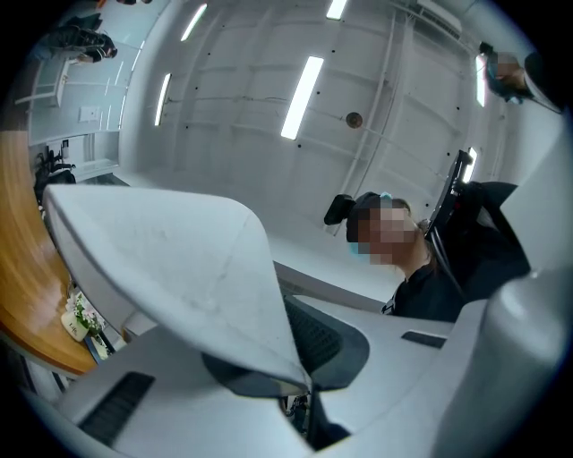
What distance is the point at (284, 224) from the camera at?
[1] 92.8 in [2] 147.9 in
1

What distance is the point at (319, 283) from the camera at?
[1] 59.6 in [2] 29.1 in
1

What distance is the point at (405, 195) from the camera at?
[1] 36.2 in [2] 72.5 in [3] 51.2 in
2

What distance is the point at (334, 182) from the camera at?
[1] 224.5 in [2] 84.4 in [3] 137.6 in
2

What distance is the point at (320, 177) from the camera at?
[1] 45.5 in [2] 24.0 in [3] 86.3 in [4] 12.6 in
3

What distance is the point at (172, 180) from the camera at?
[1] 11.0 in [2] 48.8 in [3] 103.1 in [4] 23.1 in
3

